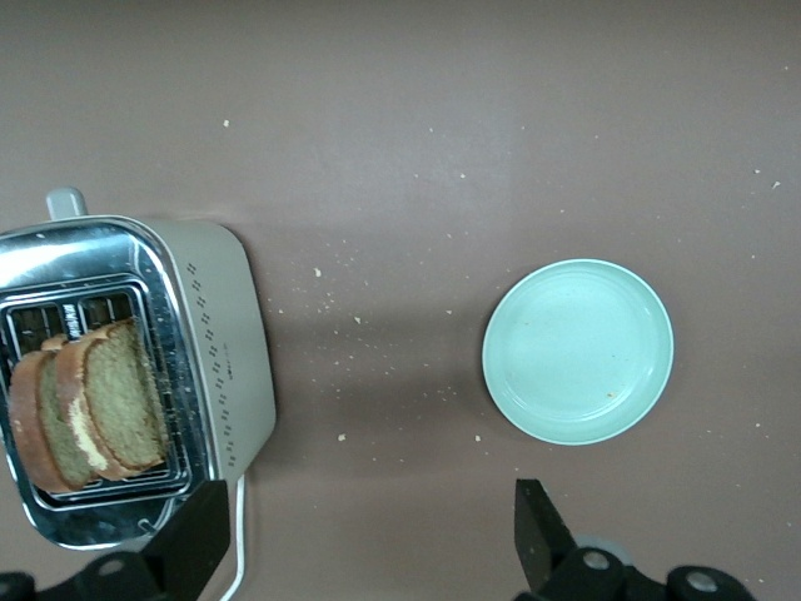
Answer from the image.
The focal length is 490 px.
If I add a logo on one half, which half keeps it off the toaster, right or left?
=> right
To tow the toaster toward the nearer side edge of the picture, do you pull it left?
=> yes
